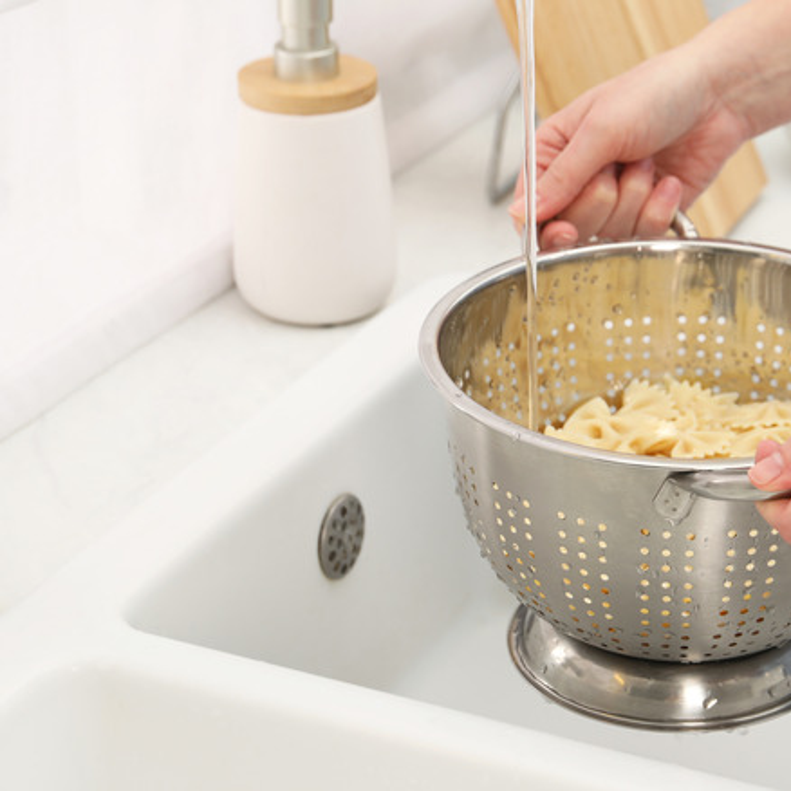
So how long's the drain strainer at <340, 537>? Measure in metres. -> 0.041 metres.
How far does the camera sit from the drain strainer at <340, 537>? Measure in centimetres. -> 112.9 centimetres.
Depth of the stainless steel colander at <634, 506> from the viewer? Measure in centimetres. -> 94.8 centimetres.
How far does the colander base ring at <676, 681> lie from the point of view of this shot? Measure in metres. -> 1.035 metres.
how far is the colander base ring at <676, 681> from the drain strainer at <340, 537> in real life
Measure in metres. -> 0.195 metres.
